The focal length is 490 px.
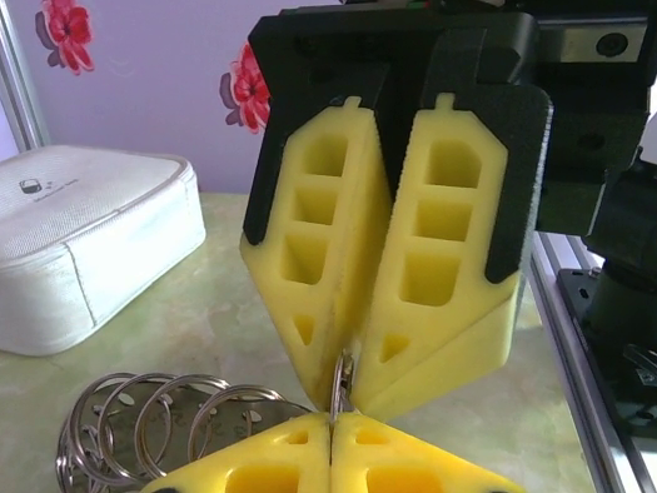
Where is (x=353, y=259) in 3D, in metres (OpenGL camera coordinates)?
(0.005, -0.003, -0.108)

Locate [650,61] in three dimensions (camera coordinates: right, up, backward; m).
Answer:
(0.074, 0.042, -0.113)

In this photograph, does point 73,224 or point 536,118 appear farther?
point 73,224

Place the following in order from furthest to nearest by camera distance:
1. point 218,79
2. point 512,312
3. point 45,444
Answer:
point 218,79 > point 45,444 > point 512,312

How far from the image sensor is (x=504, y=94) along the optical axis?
9.8cm

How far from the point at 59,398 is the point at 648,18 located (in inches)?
16.10

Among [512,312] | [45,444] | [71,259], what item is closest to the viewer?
[512,312]

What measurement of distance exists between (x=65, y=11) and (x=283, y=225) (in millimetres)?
744

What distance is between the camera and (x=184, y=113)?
719 mm

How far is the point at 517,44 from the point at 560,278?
0.423m

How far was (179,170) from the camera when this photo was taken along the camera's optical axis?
53.2 cm

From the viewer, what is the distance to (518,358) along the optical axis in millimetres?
392

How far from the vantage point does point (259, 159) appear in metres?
0.116

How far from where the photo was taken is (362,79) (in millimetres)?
115

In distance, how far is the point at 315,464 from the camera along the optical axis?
7.0cm

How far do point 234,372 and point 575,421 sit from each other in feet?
0.822

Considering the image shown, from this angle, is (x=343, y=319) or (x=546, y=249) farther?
(x=546, y=249)

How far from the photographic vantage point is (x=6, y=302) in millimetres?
376

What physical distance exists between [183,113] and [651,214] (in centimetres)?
60.7

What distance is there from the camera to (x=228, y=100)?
2.292 ft

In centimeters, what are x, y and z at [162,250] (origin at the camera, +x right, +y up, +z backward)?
(-17.0, -0.5, -50.2)

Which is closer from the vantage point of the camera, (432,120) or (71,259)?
(432,120)

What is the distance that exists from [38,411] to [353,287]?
0.346m
